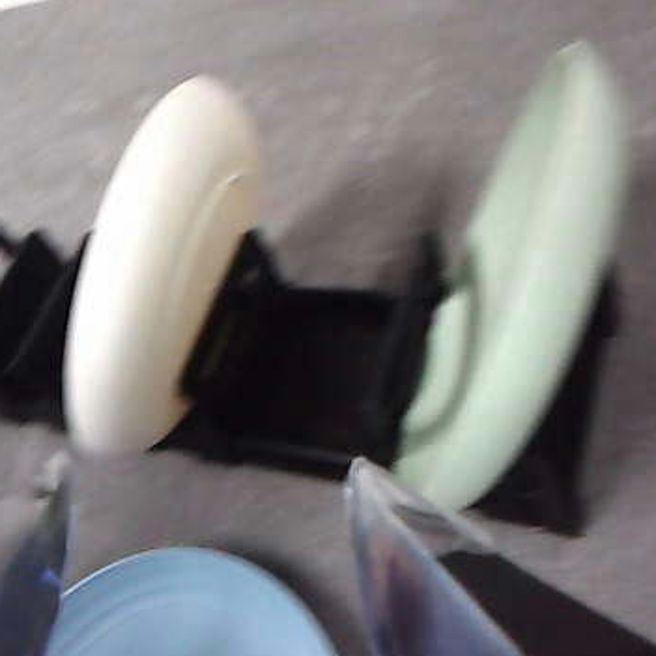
Comparing the rack at x=292, y=365 and the cream plate at x=161, y=288, the object at the smaller distance from the gripper's fingertips is the cream plate.
Side of the green plate at x=526, y=268 the gripper is on (as seen in the image): left
toward the green plate at x=526, y=268, the camera-relative depth direction for the rack at x=292, y=365: closer
